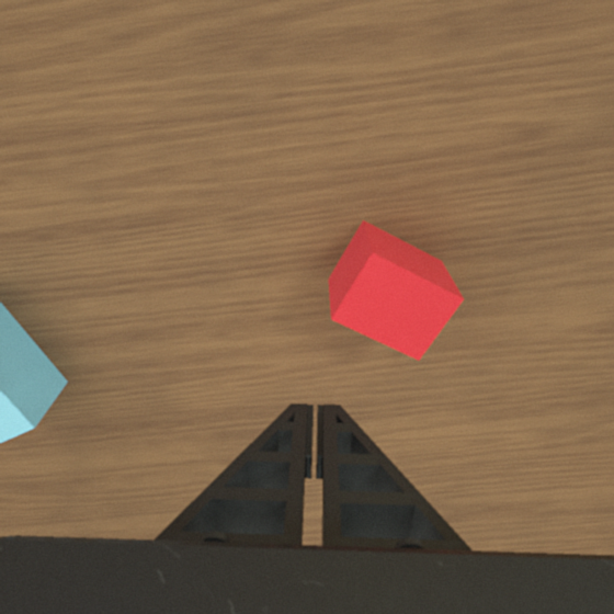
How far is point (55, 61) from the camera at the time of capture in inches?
8.59

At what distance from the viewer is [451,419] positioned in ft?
0.982

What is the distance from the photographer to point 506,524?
1.104 feet

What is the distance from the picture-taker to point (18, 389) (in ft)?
0.837

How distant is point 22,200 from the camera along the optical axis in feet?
0.802

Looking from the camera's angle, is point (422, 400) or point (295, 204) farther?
point (422, 400)

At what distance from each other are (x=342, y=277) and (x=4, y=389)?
165 mm

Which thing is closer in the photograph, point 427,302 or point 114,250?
point 427,302

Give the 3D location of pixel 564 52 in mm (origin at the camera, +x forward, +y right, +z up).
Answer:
(215, 104, 103)

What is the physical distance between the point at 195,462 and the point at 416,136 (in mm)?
218

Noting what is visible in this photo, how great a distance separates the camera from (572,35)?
21.2cm

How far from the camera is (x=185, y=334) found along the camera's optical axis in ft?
0.905

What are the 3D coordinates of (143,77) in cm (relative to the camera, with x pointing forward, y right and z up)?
(22.0, -6.8, 9.5)

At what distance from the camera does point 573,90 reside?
0.726 feet

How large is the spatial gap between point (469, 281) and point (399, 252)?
52 mm

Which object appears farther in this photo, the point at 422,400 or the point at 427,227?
the point at 422,400

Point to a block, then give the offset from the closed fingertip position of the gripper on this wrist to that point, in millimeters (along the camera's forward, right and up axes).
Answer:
(391,292), offset (63, 32, 37)

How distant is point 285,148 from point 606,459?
0.257 m
